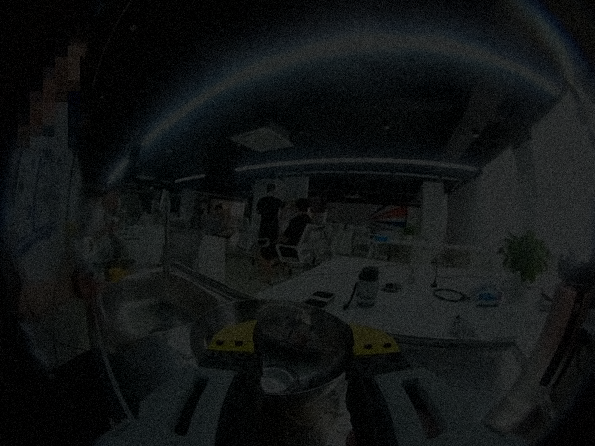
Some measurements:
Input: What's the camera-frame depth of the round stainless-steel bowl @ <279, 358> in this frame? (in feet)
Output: Estimated at 0.8 ft.
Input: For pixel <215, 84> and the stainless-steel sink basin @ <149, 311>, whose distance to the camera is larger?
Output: Pixel <215, 84>.
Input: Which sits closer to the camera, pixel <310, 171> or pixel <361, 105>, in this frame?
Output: The closer one is pixel <361, 105>.
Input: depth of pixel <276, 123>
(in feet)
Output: 9.9 ft from the camera.
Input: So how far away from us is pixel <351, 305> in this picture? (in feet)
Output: 2.0 ft from the camera.
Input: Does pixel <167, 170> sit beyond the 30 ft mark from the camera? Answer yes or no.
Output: no
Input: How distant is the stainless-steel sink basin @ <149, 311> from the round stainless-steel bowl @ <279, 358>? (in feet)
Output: My estimate is 2.0 ft.
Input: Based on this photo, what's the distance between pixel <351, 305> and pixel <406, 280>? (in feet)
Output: I'd say 1.6 ft.
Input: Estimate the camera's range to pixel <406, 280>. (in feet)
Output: I'd estimate 3.0 ft.
